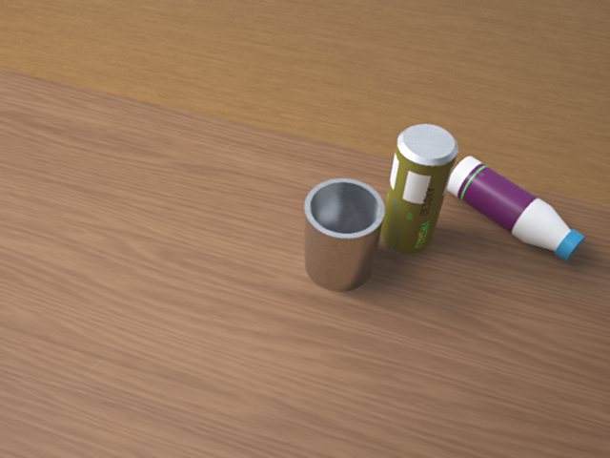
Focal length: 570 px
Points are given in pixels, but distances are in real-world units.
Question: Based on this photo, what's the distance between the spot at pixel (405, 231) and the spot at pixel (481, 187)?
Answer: around 4.2 inches

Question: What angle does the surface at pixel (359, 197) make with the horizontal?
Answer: around 90°

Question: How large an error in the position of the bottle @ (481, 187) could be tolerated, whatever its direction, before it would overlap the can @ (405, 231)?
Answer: around 1.9 inches

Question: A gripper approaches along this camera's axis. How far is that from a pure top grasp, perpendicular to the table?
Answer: around 40°

